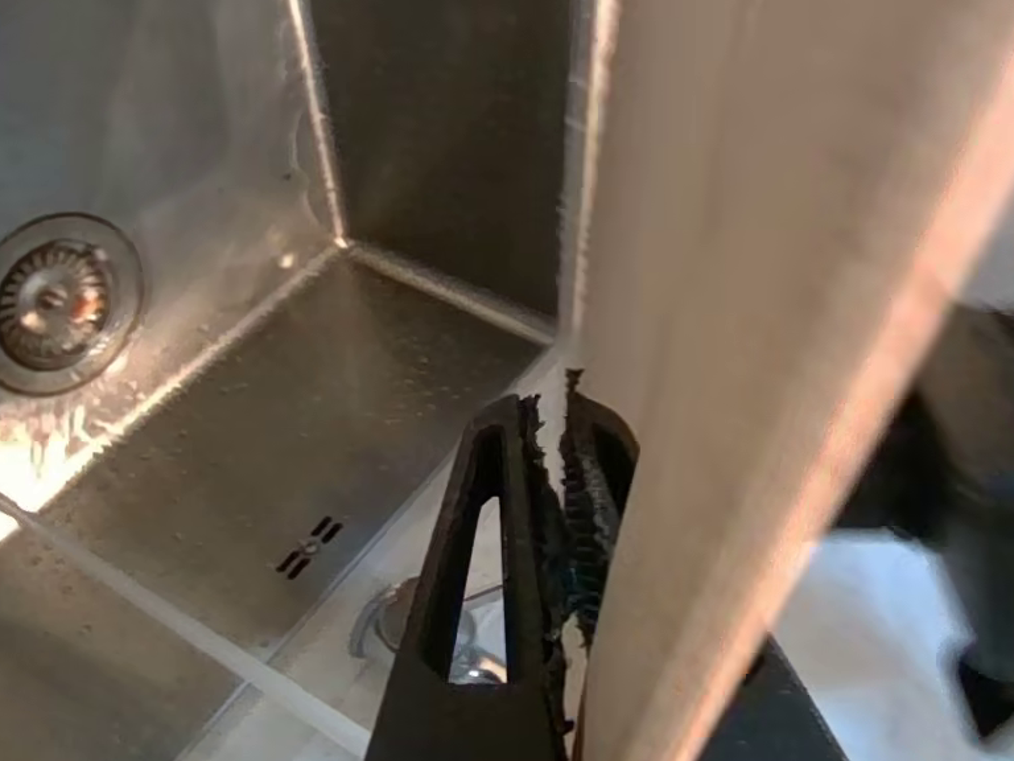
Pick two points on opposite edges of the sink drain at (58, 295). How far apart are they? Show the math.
True size ≈ 11.4 cm
Edge pixels: (12, 388), (97, 218)
Size in pixels = √((97 − 12)² + (388 − 218)²) = 190 px
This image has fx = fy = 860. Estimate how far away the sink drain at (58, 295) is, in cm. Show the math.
Distance = focal length × true size ÷ size in pixels = 860 × 11.4 ÷ 190 = 51.6 cm
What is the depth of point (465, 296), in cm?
67.4
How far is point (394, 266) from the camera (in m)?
0.69
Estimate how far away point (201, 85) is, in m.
0.52
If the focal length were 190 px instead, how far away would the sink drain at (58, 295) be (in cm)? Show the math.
Distance = focal length × true size ÷ size in pixels = 190 × 11.4 ÷ 190 = 11.4 cm
